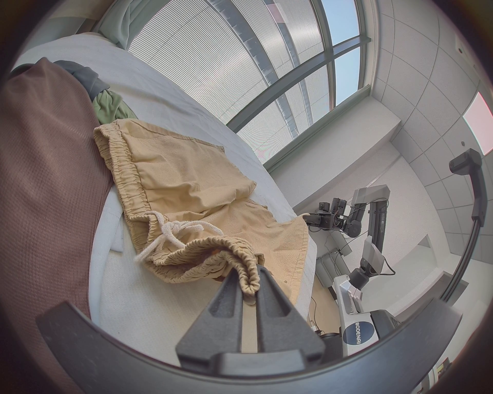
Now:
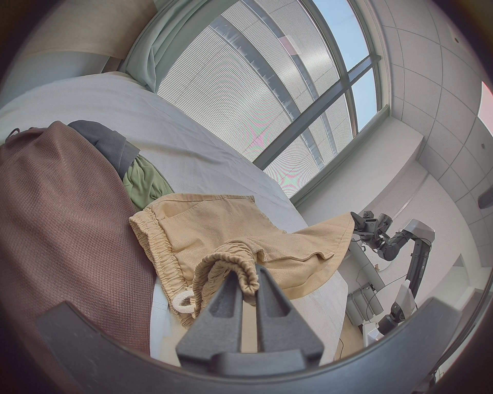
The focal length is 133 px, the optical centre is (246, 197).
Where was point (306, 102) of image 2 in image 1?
[287, 72]
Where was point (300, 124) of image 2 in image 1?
[276, 90]
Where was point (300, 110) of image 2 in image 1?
[279, 78]
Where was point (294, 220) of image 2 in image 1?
[266, 181]
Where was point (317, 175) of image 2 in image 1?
[291, 143]
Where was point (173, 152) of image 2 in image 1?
[142, 96]
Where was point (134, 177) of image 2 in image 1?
[103, 101]
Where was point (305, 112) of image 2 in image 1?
[283, 78]
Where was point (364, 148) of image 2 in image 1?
[339, 122]
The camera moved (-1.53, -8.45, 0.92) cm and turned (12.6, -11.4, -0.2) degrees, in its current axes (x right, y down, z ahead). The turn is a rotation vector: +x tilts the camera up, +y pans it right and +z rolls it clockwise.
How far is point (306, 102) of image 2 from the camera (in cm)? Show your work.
In image 1: (287, 72)
Lens distortion: too large to triangulate
Depth by eye ≈ 125.9 cm
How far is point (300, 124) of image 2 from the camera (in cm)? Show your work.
In image 1: (276, 90)
Lens distortion: too large to triangulate
Depth by eye ≈ 134.1 cm
